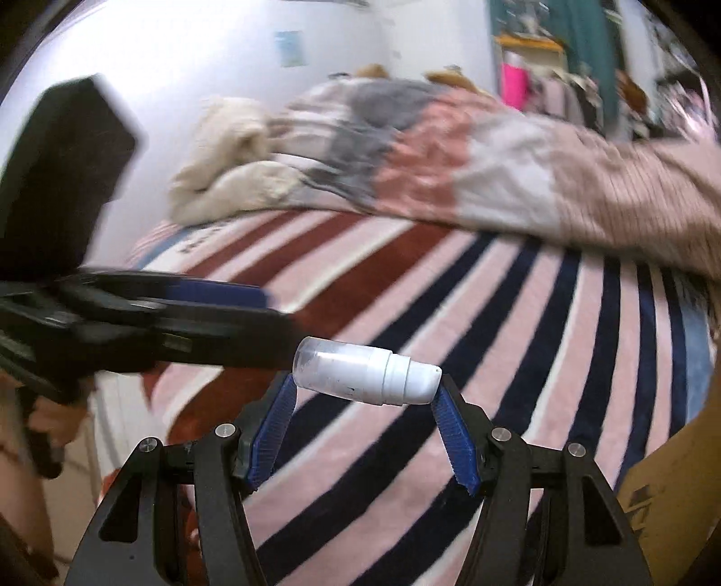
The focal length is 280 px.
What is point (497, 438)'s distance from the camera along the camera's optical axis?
68mm

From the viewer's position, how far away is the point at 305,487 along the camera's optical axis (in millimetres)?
179

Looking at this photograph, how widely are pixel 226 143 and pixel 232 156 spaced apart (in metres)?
0.042

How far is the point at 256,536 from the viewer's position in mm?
149

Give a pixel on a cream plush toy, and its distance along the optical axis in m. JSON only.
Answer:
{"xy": [225, 153], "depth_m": 0.545}

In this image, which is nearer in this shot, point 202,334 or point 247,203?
point 202,334

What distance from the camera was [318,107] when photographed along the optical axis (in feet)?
1.836

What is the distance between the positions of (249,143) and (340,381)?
681 millimetres

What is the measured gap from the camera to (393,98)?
1.634ft

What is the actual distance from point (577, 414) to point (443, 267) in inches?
9.44

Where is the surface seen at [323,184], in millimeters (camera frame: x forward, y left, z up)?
(540, 75, 258)

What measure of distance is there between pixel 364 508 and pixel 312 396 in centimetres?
11.1

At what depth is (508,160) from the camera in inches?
13.40

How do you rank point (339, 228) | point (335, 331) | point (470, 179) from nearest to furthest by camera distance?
point (335, 331) → point (470, 179) → point (339, 228)

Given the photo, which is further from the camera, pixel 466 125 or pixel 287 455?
pixel 466 125

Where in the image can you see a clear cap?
(367,372)

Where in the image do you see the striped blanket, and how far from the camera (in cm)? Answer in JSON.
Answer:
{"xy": [496, 316], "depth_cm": 27.2}

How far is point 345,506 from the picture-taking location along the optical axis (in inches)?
6.53

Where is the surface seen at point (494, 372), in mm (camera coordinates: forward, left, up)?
(226, -122, -59)

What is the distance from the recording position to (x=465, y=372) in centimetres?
23.4
